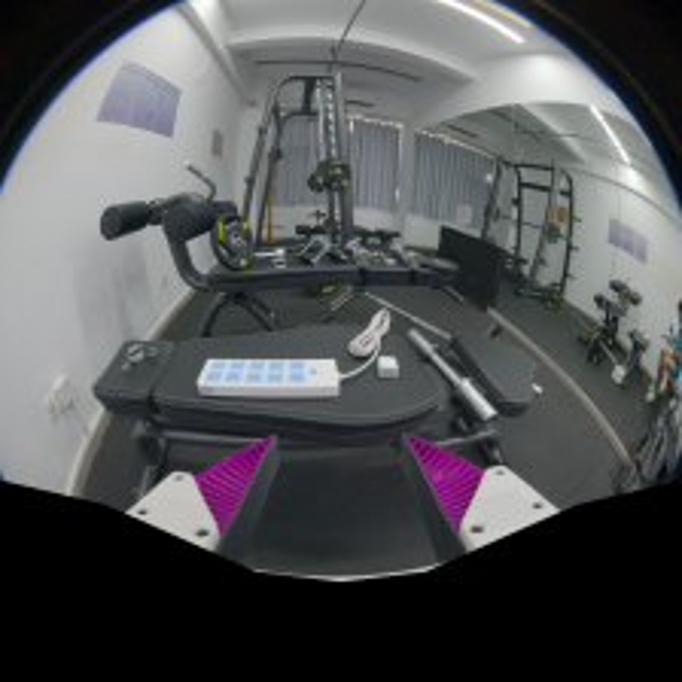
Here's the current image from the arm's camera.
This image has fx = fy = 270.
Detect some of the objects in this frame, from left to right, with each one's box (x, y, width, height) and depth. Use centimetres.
- black weight bench: [94, 323, 442, 167], 51.9 cm
- black weight bench: [100, 195, 351, 143], 69.8 cm
- white power strip: [198, 359, 143, 40], 51.7 cm
- gray curtain: [274, 116, 125, 97], 374.7 cm
- gray curtain: [411, 134, 82, 94], 410.2 cm
- black flat panel: [438, 225, 67, 86], 247.3 cm
- black cable machine: [508, 164, 70, 147], 300.0 cm

